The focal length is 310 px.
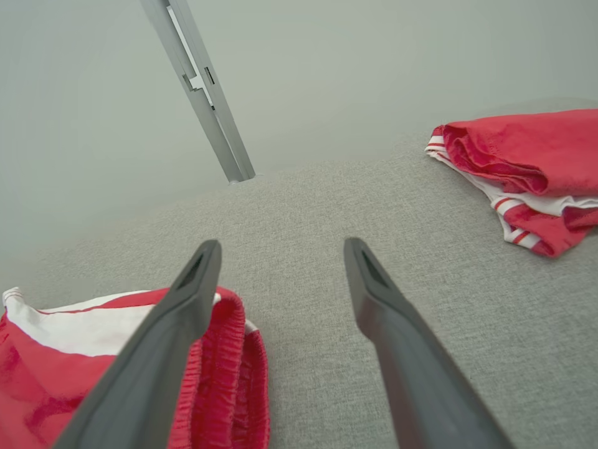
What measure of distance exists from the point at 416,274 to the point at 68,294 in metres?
0.360

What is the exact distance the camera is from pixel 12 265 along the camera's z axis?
1.486ft

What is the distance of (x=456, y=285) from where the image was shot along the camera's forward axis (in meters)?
0.211

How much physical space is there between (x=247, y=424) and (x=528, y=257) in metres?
0.204

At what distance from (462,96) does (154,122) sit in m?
0.686

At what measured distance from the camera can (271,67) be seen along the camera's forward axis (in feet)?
2.061

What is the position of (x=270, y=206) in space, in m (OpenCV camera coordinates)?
(-0.033, -0.021, 0.351)

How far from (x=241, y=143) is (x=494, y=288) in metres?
0.626

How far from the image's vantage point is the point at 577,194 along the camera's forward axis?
0.665 feet

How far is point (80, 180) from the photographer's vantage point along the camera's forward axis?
2.488ft

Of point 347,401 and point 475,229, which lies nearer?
point 347,401

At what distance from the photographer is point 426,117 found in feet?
2.306

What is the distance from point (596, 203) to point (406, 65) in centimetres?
53.6

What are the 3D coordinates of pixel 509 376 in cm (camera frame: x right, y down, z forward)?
(10.7, 7.7, 16.3)

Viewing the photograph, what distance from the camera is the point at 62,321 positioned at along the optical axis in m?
0.245

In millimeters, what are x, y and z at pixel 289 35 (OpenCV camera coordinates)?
(-19, -371, 598)

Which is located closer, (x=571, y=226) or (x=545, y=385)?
(x=545, y=385)

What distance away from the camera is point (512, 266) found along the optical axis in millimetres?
211

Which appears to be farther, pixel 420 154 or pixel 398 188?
pixel 420 154

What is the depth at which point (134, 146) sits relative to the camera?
717mm

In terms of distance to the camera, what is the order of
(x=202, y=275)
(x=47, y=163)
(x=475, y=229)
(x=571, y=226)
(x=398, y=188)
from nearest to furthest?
(x=202, y=275)
(x=571, y=226)
(x=475, y=229)
(x=398, y=188)
(x=47, y=163)

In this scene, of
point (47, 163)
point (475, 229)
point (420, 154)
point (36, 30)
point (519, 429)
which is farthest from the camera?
point (47, 163)

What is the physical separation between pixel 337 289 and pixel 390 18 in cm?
58.9
